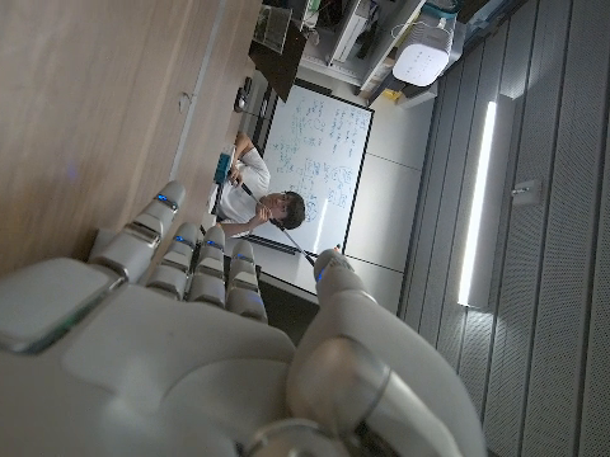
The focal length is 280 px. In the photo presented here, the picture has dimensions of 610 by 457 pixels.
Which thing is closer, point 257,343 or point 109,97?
point 257,343

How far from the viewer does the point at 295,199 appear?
1.609 metres

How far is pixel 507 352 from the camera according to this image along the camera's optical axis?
5.143ft

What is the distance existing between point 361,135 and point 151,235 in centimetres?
234.6

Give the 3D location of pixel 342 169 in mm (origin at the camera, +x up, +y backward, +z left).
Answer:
(416, -2228, -267)

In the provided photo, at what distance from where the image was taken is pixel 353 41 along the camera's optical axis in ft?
7.287

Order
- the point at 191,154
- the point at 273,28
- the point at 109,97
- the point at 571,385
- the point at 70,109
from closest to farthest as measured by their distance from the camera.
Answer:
the point at 70,109
the point at 109,97
the point at 191,154
the point at 273,28
the point at 571,385

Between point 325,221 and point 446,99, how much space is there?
1.481 meters

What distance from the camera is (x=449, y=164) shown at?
2.367 metres

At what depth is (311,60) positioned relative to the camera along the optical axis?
2.350m

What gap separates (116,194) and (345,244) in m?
2.063

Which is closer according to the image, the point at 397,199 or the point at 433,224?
the point at 433,224

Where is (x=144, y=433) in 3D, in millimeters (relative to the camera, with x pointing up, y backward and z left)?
(-33, -45, 28)

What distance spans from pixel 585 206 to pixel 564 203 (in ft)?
0.260

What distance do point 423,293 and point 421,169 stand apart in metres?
1.033

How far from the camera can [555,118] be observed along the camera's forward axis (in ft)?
5.542

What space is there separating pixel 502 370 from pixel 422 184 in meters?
1.452

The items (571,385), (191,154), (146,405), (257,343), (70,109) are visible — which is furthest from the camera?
(571,385)

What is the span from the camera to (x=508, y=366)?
1.543 metres

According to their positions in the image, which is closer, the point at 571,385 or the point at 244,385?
the point at 244,385

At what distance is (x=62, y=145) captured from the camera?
10.3 centimetres

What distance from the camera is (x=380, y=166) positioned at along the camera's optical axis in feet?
8.444

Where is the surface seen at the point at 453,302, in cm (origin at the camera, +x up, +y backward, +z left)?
(-44.3, -196.6, -92.6)
